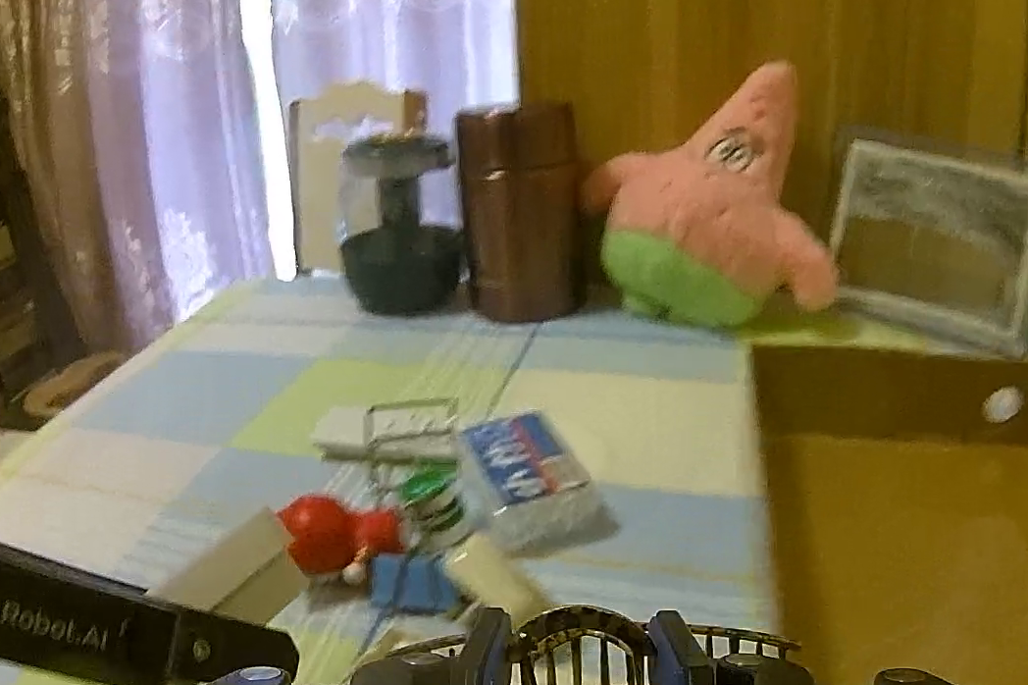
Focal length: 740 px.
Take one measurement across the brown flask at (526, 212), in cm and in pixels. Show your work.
Real size ≈ 10.2 cm
Endpoints: (463, 218), (578, 208)
Apparent size = √((578 − 463)² + (218 − 208)²) = 115 px
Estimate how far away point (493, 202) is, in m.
0.601
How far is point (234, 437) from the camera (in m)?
0.484
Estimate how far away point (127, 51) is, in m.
1.389
